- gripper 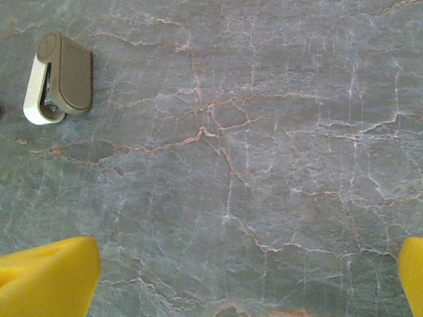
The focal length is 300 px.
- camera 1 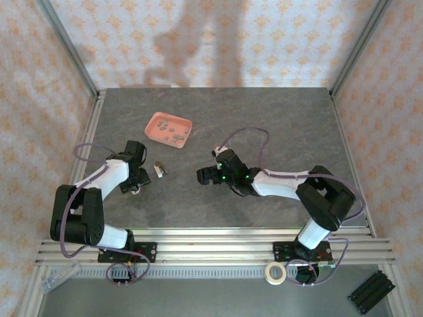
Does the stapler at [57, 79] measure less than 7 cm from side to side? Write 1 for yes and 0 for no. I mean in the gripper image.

1

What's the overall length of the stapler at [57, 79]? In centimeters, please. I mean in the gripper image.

6.4 cm

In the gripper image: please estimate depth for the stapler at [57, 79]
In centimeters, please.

20.3 cm

